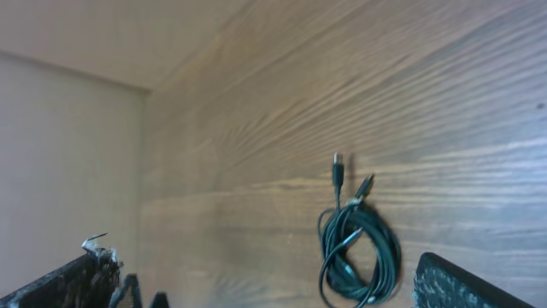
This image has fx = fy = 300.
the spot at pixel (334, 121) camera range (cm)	41
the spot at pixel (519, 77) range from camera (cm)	27
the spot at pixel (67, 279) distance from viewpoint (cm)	7
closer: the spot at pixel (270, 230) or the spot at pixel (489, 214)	spot at pixel (489, 214)
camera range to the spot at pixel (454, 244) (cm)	29
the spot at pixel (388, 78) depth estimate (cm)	36
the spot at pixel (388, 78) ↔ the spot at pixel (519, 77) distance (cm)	13
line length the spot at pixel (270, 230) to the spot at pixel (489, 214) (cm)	30
